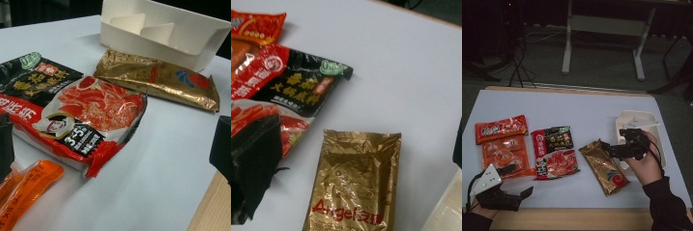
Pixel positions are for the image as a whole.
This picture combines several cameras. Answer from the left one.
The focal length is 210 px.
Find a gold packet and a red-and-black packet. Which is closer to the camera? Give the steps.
Gold packet: pixel (157, 80), depth: about 32.1 cm
Red-and-black packet: pixel (52, 105), depth: about 22.8 cm
Depths: 22.8 < 32.1
Answer: red-and-black packet
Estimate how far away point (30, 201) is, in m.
0.14
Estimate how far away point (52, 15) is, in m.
2.35
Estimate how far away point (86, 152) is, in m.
0.17
